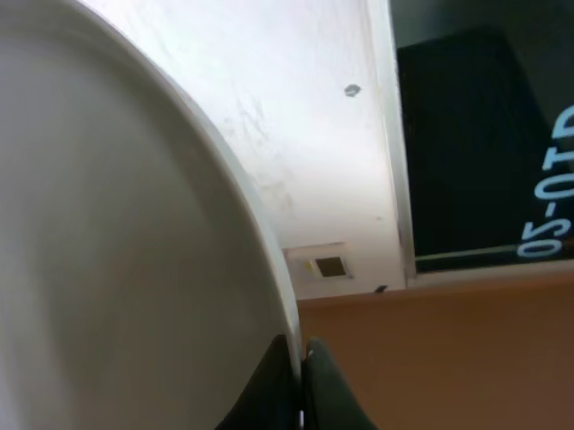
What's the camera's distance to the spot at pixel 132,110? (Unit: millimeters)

109

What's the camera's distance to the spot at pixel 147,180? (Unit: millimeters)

116

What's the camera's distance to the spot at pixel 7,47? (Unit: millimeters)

118

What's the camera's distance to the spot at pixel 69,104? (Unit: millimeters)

118

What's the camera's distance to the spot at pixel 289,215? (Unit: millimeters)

707

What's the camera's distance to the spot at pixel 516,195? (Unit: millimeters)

629

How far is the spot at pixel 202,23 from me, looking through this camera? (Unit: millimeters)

442

